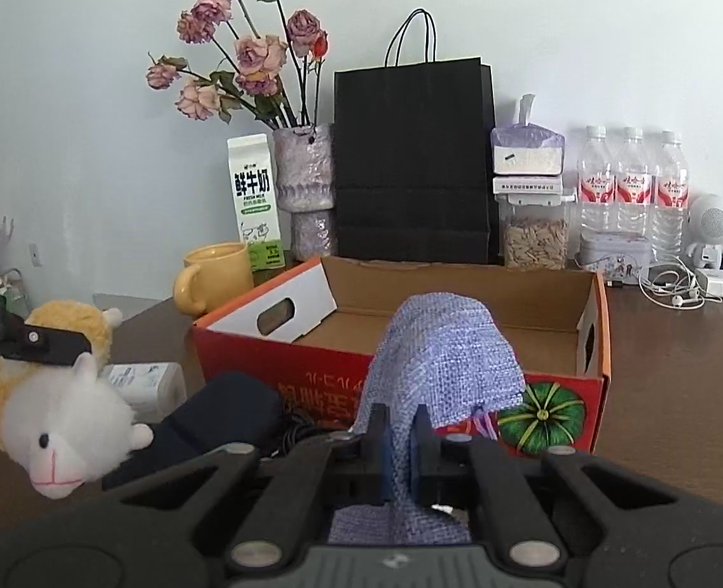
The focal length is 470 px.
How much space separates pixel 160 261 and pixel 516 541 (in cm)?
125.0

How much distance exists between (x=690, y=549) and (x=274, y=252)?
808 mm

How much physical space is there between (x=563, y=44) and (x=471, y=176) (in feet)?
0.950

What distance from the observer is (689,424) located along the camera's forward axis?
29.9 centimetres

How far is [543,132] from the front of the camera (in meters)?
0.597

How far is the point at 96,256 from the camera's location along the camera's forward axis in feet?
4.249

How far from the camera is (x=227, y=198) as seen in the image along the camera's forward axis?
1015mm

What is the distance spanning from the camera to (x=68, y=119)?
3.881ft

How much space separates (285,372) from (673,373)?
352 millimetres

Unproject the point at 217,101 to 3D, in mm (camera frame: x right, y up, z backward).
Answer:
(-249, 327, -736)

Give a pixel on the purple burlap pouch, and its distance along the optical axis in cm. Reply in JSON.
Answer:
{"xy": [442, 354], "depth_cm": 13.3}

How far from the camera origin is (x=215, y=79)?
0.763 meters

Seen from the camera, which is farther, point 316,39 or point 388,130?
point 388,130

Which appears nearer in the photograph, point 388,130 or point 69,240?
point 388,130

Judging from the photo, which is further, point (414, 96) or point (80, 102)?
point (80, 102)

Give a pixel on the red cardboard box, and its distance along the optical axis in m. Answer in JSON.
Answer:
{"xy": [556, 405], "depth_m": 0.271}

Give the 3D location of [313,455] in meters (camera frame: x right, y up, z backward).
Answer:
(-0.010, -0.032, -0.090)

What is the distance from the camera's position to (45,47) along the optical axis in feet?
3.779

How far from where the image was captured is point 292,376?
355 millimetres
